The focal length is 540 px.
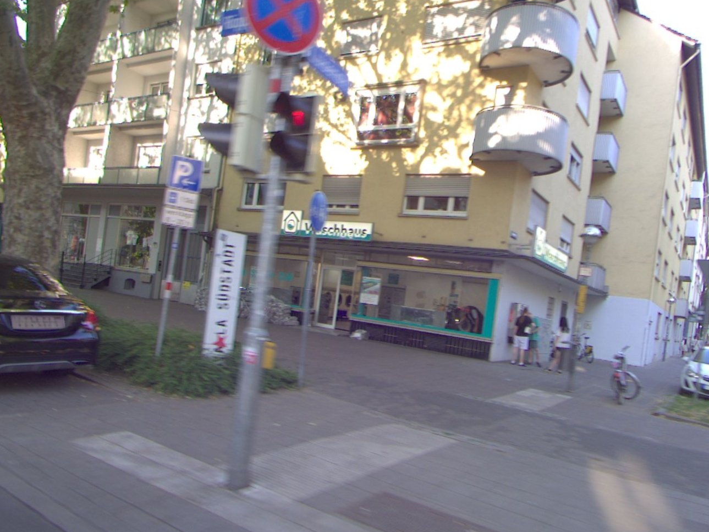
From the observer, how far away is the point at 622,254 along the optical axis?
24679mm

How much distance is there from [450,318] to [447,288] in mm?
4225

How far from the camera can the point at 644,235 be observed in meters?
24.2

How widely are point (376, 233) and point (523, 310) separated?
543 cm

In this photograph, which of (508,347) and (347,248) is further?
(347,248)

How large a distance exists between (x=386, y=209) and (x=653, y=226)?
13.8m

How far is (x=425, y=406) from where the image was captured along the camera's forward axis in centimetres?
825

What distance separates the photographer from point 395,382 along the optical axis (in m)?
10.1

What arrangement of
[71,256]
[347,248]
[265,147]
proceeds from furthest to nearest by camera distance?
[71,256] > [347,248] > [265,147]

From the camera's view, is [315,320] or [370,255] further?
[315,320]

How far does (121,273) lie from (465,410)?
21.9 m

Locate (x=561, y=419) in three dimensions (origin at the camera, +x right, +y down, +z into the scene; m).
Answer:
(3.39, 2.41, 8.54)

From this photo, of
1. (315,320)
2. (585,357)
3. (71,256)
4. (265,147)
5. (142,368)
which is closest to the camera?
(265,147)

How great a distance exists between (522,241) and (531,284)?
1891mm

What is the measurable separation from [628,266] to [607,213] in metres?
2.53

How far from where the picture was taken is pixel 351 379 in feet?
32.2

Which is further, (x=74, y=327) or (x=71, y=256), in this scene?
(x=71, y=256)

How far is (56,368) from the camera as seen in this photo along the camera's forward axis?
6146 millimetres

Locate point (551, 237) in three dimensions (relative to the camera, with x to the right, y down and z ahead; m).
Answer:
(7.28, -1.02, 19.68)

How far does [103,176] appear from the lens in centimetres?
2733

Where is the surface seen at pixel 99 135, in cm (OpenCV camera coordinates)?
(-1287, -631, 2903)

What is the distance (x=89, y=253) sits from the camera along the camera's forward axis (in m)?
28.1

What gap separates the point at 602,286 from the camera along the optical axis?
24559 millimetres
